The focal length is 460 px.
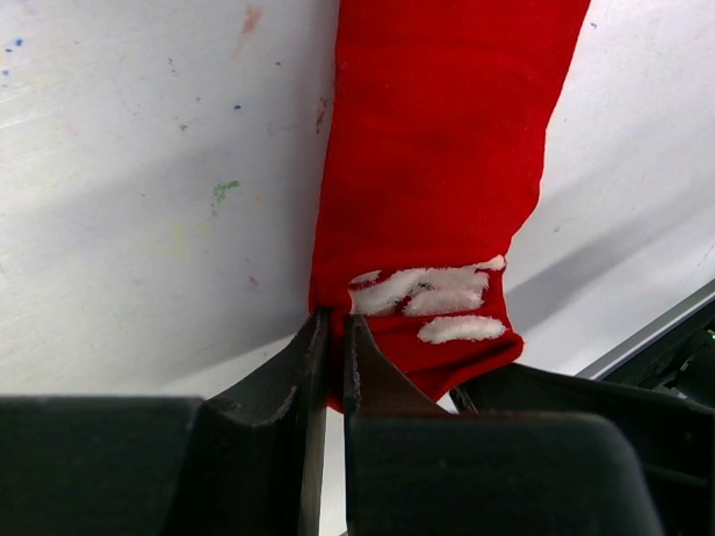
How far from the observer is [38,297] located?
106mm

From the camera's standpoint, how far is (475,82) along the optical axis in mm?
121

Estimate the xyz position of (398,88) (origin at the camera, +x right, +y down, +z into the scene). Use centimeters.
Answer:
(1.0, -4.5, 11.5)

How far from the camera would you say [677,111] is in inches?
7.56

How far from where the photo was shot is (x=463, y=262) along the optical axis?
0.481 feet

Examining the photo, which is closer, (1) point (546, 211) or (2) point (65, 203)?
(2) point (65, 203)

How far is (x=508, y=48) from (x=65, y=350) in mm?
141

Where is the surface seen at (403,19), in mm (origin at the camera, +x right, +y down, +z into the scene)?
(11, -59, 107)

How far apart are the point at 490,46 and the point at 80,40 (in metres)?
0.095

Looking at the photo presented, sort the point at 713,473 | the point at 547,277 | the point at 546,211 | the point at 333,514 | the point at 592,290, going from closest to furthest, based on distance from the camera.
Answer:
the point at 333,514
the point at 713,473
the point at 546,211
the point at 547,277
the point at 592,290

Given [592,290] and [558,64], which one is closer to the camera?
[558,64]

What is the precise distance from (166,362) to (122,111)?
72mm

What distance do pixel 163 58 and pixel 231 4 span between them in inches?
0.71

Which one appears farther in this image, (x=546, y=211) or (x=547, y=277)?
(x=547, y=277)

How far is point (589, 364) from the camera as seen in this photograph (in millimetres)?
297

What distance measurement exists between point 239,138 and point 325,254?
0.133 feet

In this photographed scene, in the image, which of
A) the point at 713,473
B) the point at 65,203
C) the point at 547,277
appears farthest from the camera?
the point at 547,277

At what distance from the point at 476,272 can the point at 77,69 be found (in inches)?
4.75

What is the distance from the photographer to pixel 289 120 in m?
0.113

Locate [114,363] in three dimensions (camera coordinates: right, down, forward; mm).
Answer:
(-67, 26, 125)

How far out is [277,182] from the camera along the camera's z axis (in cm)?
12.0

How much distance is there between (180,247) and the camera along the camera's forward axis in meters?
0.116

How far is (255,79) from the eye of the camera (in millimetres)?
104
